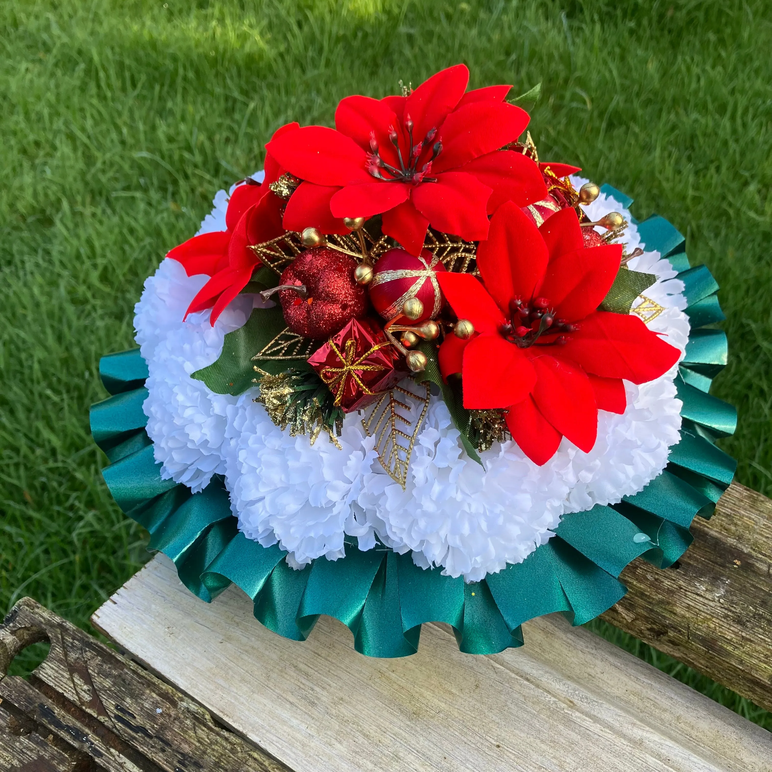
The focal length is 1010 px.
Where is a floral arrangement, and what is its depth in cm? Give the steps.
Pixel: (421, 380)
Opposite edges: (92, 412), (722, 352)
Span in pixels = √((722 - 92)² + (412 - 352)²) = 633 px
Actual span ≈ 29.1 cm
Depth = focal length × actual span / span in pixels = 1010 × 29.1 / 633 = 46.4 cm
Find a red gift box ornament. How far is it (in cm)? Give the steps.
Pixel: (358, 364)
Opposite edges: (329, 387), (388, 341)
Span in pixels = √((388 - 329)² + (387 - 341)²) = 75 px
Actual span ≈ 3.3 cm
Depth = focal length × actual span / span in pixels = 1010 × 3.3 / 75 = 44.4 cm
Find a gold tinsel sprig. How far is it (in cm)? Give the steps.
Pixel: (301, 405)
Opposite edges: (260, 378), (341, 430)
Span in pixels = √((341 - 260)² + (430 - 378)²) = 96 px
Actual span ≈ 4.3 cm
Depth = focal length × actual span / span in pixels = 1010 × 4.3 / 96 = 45.2 cm
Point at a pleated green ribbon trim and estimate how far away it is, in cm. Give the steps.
Pixel: (396, 579)
Opposite edges: (151, 546), (730, 482)
Span in pixels = √((730 - 151)² + (546 - 482)²) = 583 px
Actual span ≈ 28.6 cm
Depth = focal length × actual span / span in pixels = 1010 × 28.6 / 583 = 49.5 cm
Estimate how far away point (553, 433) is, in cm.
43.2
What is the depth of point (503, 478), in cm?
45.8
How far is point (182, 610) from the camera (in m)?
0.54
